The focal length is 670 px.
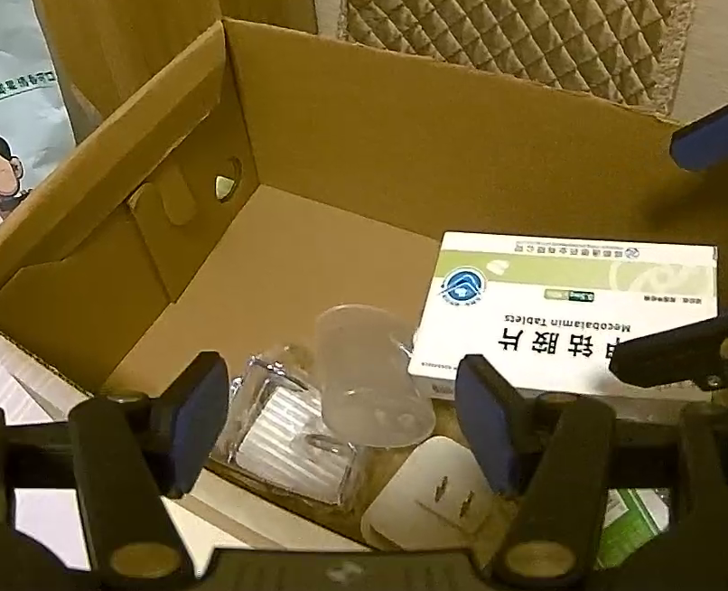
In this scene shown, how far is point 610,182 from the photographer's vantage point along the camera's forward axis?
12.08 inches

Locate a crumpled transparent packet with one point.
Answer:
[279, 432]

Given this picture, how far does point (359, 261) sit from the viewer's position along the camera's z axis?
0.40m

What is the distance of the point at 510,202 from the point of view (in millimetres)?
351

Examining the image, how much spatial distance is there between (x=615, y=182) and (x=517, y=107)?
0.06 metres

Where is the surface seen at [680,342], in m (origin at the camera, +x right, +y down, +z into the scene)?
(0.085, 0.015, 0.168)

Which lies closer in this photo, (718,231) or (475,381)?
(475,381)

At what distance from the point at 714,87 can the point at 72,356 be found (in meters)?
0.74

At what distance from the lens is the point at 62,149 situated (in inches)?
12.48

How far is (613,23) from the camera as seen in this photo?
24.40 inches

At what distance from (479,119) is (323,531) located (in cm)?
21.4

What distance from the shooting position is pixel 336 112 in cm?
35.8

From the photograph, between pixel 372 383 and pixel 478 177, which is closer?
pixel 372 383

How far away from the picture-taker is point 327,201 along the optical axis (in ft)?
1.40

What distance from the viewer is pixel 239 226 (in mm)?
421

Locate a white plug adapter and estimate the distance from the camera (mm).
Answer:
(433,495), 279 mm

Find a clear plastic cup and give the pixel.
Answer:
(369, 378)

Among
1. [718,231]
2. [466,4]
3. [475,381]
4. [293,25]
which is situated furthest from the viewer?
[293,25]

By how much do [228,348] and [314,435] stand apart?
3.62 inches

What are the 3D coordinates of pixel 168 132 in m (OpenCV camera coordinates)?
(-0.100, -0.082, 0.326)
